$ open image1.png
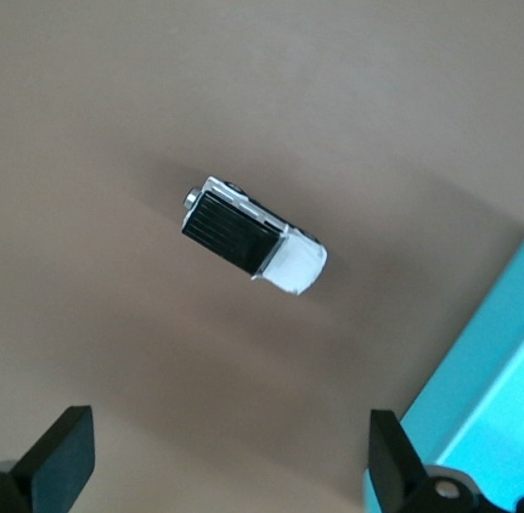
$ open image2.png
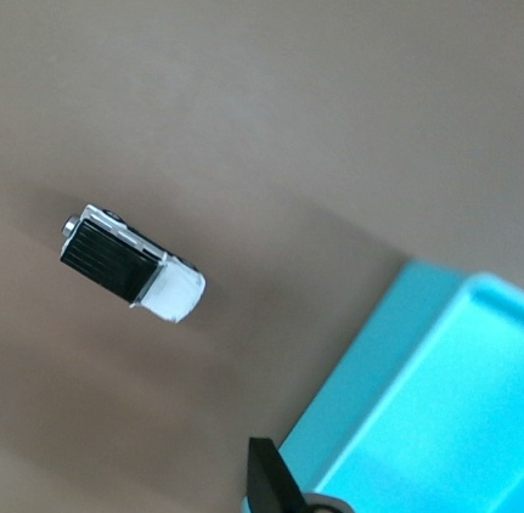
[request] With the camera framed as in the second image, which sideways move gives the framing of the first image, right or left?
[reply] left
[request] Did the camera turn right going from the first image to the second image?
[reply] yes
